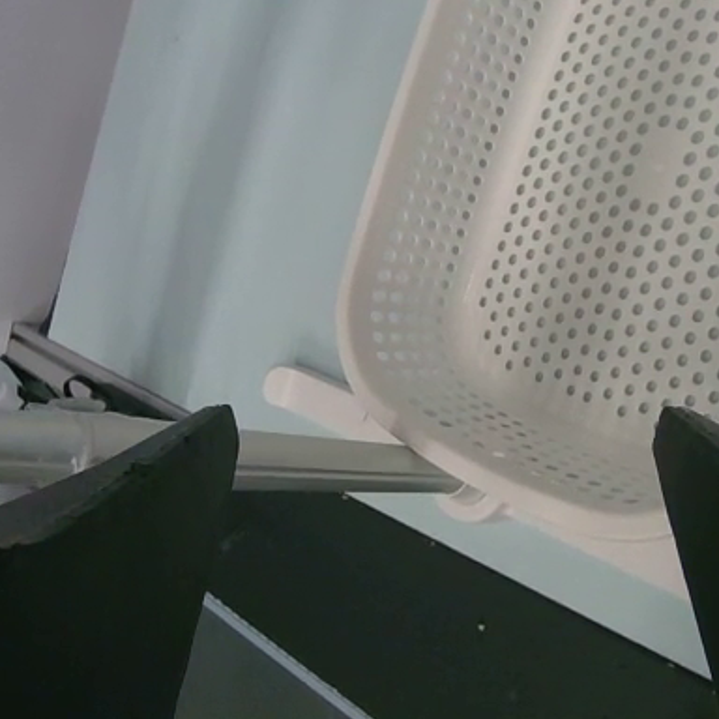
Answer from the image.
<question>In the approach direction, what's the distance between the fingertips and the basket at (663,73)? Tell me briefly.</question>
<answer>Roughly 27.8 cm.</answer>
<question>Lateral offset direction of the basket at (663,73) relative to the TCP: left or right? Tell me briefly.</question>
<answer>From what I can see, right.</answer>
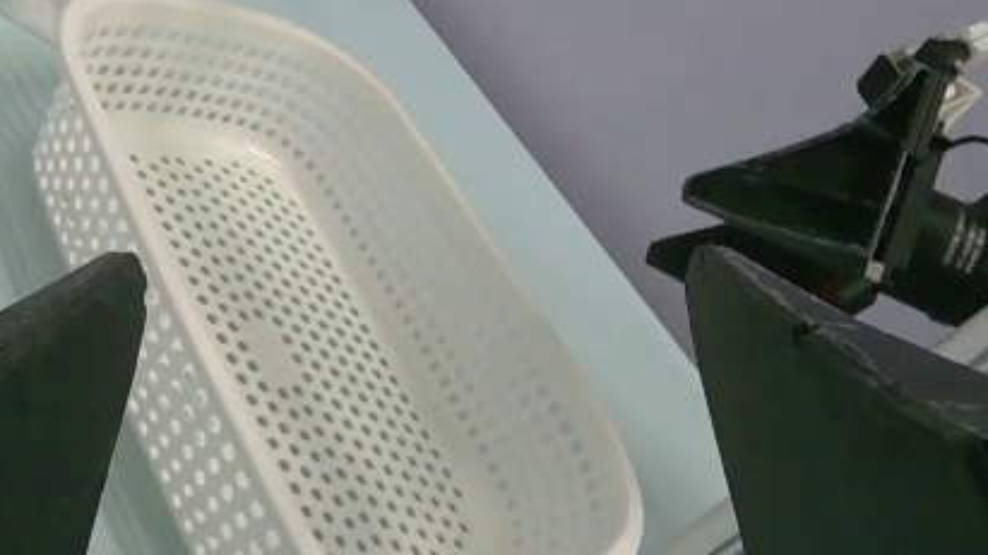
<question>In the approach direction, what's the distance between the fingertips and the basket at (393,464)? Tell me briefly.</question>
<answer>Roughly 10.8 cm.</answer>
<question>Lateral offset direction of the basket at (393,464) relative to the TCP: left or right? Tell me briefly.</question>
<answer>From what I can see, left.</answer>
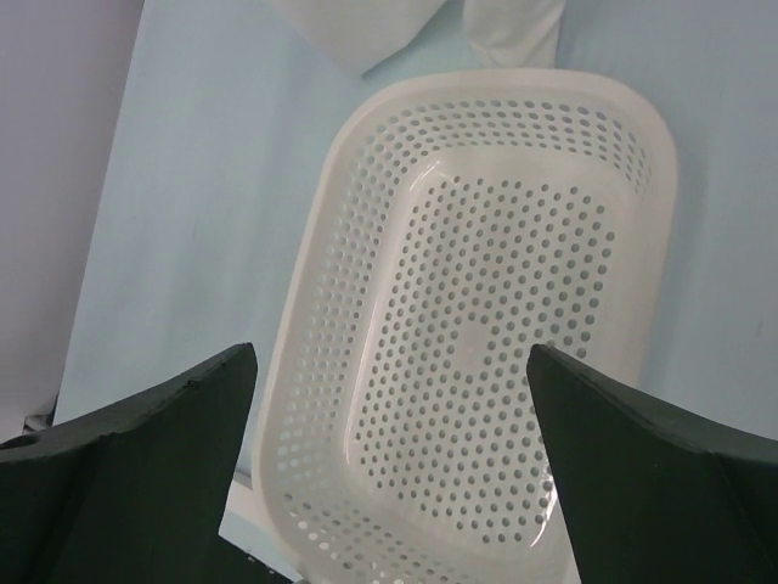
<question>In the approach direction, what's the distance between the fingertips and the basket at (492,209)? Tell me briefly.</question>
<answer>Roughly 20.8 cm.</answer>
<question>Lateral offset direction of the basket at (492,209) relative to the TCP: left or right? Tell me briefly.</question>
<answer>From what I can see, right.</answer>
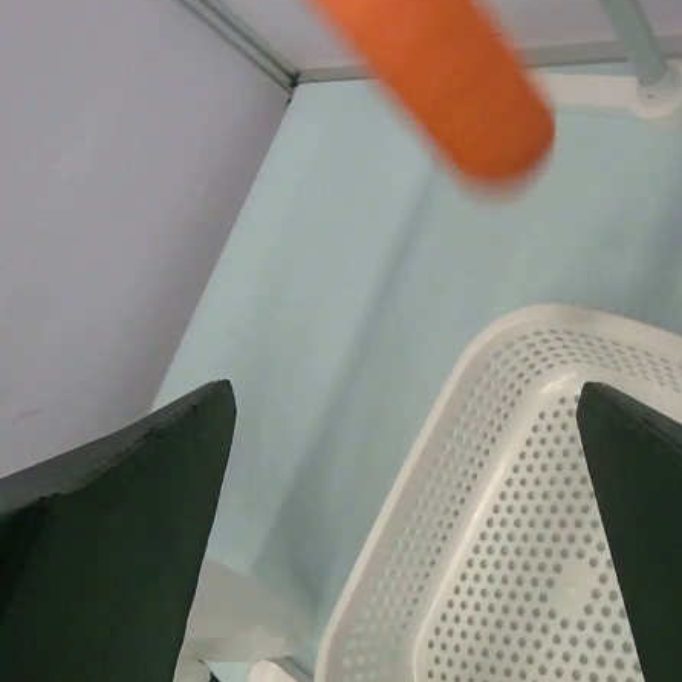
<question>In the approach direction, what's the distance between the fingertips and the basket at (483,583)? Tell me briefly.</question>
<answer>Roughly 5.4 cm.</answer>
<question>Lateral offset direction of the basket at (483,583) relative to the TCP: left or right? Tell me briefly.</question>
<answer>From what I can see, right.</answer>
